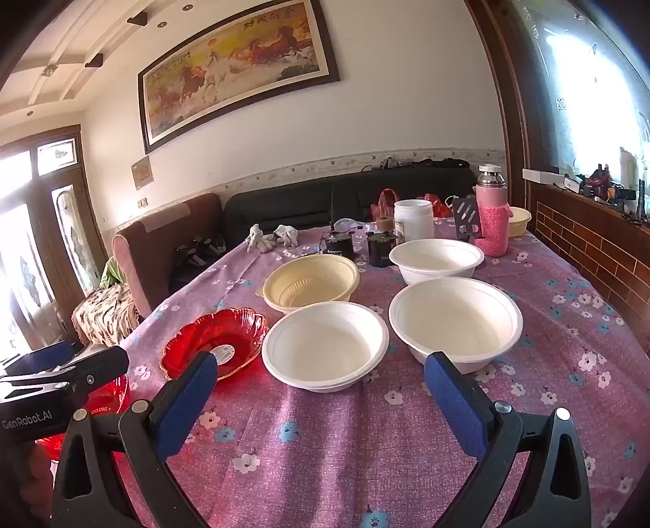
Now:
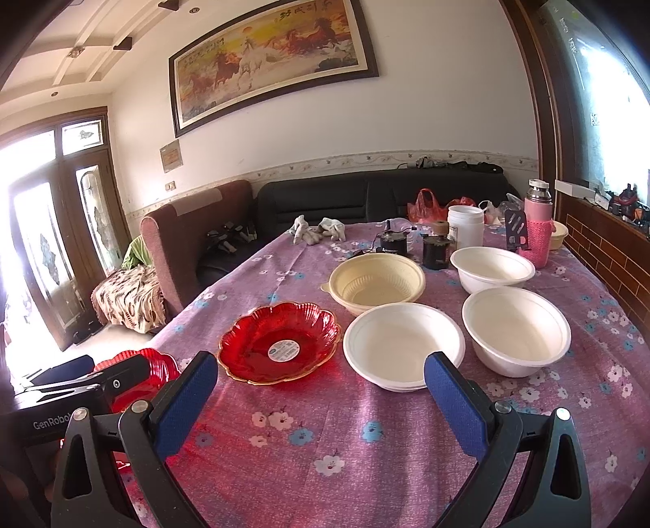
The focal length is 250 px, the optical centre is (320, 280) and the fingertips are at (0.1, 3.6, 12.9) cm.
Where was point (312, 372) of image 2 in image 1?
[233, 374]
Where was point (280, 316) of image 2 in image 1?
[219, 322]
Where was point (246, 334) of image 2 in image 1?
[189, 341]
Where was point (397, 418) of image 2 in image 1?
[317, 419]
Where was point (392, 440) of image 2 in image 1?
[308, 441]
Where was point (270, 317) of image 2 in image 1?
[212, 323]
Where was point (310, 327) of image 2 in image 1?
[245, 332]
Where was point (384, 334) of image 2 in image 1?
[309, 334]
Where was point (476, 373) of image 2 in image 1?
[411, 371]
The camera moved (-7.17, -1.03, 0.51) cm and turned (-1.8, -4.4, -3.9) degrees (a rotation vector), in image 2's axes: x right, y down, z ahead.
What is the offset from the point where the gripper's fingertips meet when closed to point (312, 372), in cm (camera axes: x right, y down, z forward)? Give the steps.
In image 1: (233, 374)
Lens distortion: too large to triangulate
Estimated depth ≈ 28.6 cm
Right of the camera ≈ -1.1 cm
Down from the camera ≈ 11.1 cm
Offset = (right, down, depth) - fingertips = (-1.1, 11.1, 28.6) - (0.1, 3.6, 12.9) = (-1.2, 7.5, 15.7) cm
Between the fingers? no
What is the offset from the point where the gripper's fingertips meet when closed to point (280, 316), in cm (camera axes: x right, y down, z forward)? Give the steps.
In image 1: (219, 322)
Lens distortion: too large to triangulate
Estimated depth ≈ 38.0 cm
Right of the camera ≈ -6.3 cm
Down from the camera ≈ 5.6 cm
Offset = (right, down, depth) - fingertips = (-6.3, 5.6, 38.0) - (0.1, 3.6, 12.9) = (-6.4, 2.0, 25.1) cm
Between the fingers? no
